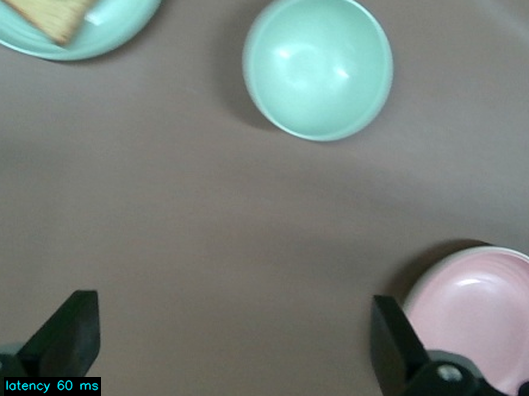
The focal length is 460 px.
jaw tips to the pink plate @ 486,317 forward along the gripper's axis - 13.0 inches
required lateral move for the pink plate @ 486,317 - right
